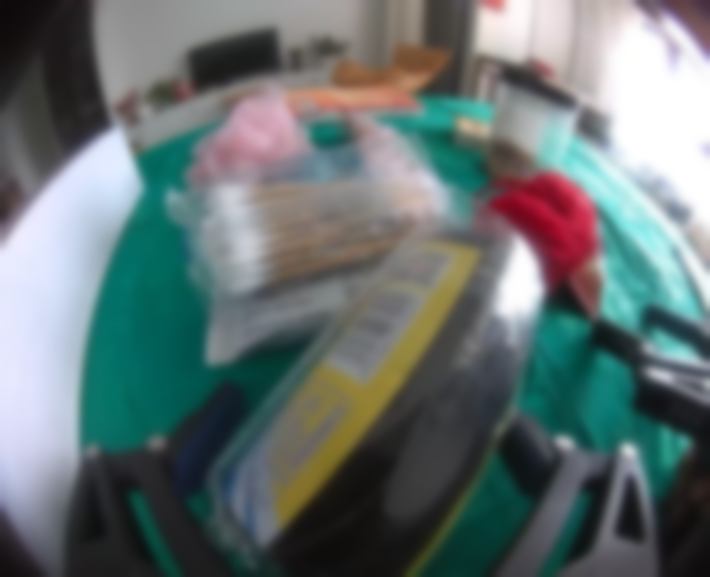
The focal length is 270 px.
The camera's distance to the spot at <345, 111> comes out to 30.8 cm.
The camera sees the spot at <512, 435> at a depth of 7.3 cm.
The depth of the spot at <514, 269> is 7.3 cm.
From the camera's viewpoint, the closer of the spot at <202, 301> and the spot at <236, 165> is the spot at <202, 301>.
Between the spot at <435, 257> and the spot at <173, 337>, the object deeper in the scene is the spot at <173, 337>.
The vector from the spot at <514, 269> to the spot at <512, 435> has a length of 5.5 cm.
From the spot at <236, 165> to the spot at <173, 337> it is 11.2 cm.
